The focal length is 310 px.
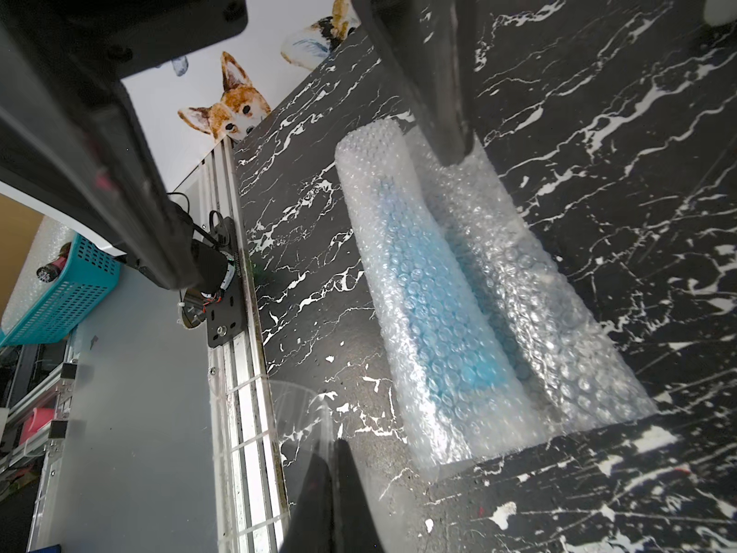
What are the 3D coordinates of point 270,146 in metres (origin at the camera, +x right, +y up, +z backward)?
(-0.173, 0.208, -0.521)

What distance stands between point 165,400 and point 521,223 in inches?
19.83

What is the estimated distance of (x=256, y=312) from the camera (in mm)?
406

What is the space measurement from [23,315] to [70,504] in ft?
1.199

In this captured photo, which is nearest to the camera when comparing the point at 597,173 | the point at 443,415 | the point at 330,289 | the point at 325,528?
the point at 325,528

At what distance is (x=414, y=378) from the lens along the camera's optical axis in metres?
0.220

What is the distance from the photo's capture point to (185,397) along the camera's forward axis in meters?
0.409

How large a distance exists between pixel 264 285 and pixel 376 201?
207 mm

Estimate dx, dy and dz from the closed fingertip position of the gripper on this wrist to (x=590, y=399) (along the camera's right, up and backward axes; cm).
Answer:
(15.0, -2.1, -12.0)

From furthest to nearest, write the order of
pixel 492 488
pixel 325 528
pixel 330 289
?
pixel 330 289, pixel 492 488, pixel 325 528

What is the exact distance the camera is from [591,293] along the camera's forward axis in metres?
0.249

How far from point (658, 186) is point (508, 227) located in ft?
0.322

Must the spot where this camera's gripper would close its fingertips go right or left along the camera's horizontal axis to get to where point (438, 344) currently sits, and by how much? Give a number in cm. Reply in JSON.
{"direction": "right", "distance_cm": 5.8}

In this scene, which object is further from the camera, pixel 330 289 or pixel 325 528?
pixel 330 289

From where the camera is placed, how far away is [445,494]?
0.794 feet

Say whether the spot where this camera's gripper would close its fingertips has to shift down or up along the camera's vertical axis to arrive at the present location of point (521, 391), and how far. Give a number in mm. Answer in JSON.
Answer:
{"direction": "down", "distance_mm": 21}

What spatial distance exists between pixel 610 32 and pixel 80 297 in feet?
2.989

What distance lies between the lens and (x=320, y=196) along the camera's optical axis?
419 mm

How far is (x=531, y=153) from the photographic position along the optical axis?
0.304 meters

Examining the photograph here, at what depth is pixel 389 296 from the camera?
9.85 inches

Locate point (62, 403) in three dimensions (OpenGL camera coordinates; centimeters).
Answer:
(-62.8, -24.3, -56.2)

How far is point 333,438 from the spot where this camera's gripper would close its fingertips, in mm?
224

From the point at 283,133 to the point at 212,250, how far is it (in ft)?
0.749

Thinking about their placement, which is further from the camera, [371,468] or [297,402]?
[297,402]

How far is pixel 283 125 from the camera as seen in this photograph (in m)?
0.524

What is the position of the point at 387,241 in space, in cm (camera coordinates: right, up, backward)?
(1.4, 2.8, -27.1)

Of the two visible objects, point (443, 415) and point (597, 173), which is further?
point (597, 173)
